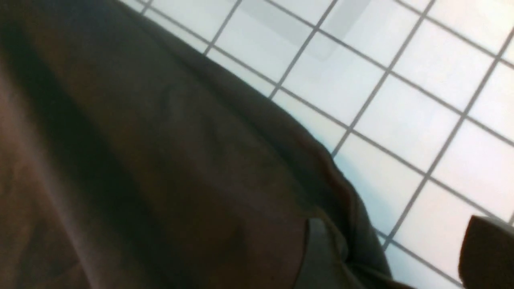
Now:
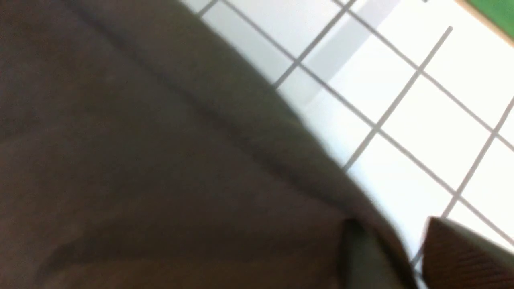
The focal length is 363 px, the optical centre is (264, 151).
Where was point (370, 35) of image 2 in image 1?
out of view
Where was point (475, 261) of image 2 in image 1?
on the gripper
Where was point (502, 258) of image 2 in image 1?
on the gripper
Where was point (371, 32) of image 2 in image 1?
out of view
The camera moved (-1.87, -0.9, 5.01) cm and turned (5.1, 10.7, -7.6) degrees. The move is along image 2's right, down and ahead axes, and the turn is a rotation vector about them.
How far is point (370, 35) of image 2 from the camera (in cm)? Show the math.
In image 1: out of view, so can't triangulate
Estimated depth ≈ 16.9 cm
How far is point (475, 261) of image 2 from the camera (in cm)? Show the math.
In image 1: it moves with the camera, so can't triangulate
Estimated depth ≈ 8.5 cm
